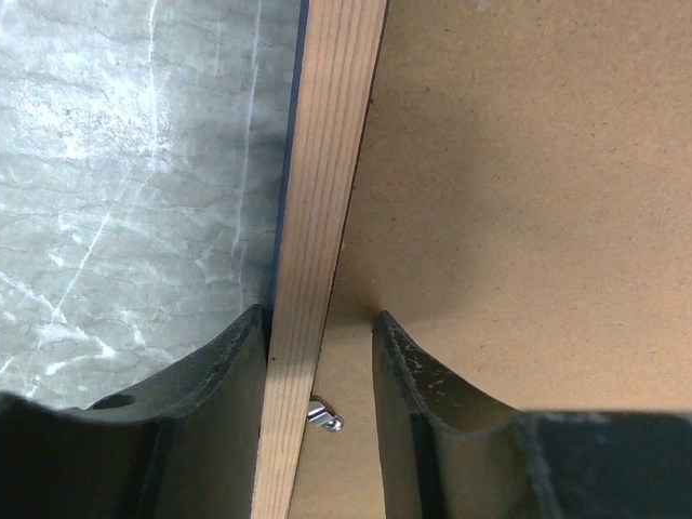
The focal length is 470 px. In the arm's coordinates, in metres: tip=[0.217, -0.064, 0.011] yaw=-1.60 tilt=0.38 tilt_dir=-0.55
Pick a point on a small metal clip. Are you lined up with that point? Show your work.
Small metal clip: pixel (319, 416)
Going straight down, the gripper lands at: (323, 317)
Gap right in the picture ≈ -0.003 m
Gap up in the picture ≈ -0.047 m
Picture right, in the arm's axes = (cos(yaw), sin(yaw)) = (cos(-1.60), sin(-1.60)) = (-0.029, -1.000)
Picture up, in the arm's axes = (-sin(yaw), cos(yaw)) = (1.000, -0.029)
Move = gap right * picture right + gap up * picture up = -0.003 * (-0.029, -1.000) + (-0.047) * (1.000, -0.029) = (-0.047, 0.004) m
New position = tip + move = (0.217, -0.064) + (-0.047, 0.004) = (0.170, -0.060) m
Length of the move = sqrt((-0.047)^2 + 0.004^2) = 0.047 m
Lined up (within 0.02 m)? 0.047 >= 0.02, so no
